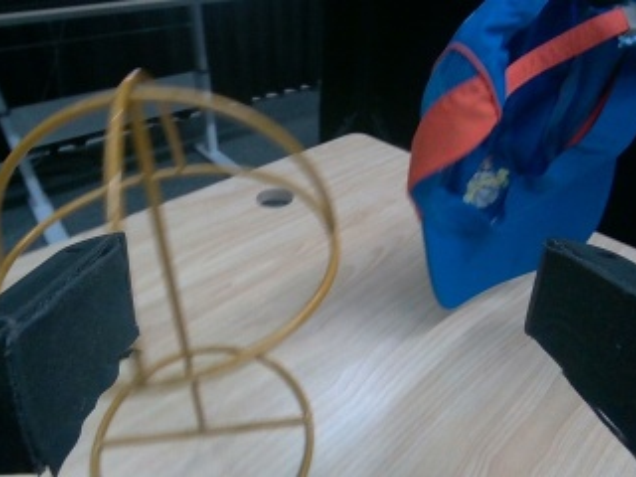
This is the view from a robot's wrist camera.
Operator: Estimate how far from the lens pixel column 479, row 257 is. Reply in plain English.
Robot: Somewhere near 358mm.
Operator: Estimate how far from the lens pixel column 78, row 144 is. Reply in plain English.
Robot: Somewhere near 1969mm.
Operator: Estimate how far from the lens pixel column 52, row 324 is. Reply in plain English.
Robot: Somewhere near 63mm.
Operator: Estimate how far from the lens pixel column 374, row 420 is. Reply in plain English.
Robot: Somewhere near 330mm.
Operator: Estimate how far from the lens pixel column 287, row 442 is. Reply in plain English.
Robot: Somewhere near 313mm.
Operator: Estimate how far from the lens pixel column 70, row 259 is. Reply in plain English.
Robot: Somewhere near 75mm.
